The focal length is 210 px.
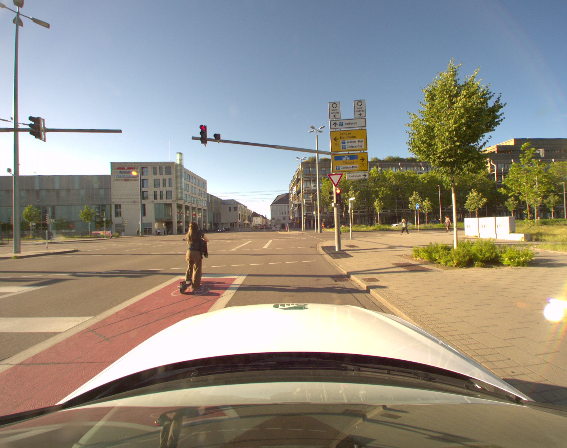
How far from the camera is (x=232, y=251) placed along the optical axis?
1186 centimetres

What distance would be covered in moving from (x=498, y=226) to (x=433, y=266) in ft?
39.4

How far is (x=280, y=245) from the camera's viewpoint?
589 inches

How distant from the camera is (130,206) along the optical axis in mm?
60533

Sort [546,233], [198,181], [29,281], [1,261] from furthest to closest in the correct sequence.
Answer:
[198,181] → [546,233] → [1,261] → [29,281]

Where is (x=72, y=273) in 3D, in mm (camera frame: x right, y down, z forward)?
(-7049, 1635, 6947)

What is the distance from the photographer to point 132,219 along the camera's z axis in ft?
199

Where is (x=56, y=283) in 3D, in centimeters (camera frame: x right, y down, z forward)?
(-621, 161, 570)

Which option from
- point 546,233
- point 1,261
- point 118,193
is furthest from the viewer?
point 118,193

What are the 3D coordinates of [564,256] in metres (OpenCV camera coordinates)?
(8.74, 1.04, 6.70)

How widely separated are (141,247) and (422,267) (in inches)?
705

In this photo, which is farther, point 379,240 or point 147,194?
point 147,194

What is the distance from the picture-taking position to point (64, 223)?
5567cm

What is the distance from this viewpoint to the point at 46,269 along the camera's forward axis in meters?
7.62

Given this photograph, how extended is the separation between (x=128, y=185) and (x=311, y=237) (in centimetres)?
6274

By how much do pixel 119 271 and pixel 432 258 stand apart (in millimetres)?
10530

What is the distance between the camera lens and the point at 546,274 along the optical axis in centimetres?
488

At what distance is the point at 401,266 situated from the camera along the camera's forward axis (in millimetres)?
6572

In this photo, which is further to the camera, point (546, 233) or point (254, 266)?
point (546, 233)

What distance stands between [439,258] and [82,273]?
11512 mm

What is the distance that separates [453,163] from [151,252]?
1519 centimetres

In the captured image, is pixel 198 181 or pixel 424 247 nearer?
pixel 424 247

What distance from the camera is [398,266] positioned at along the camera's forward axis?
660cm
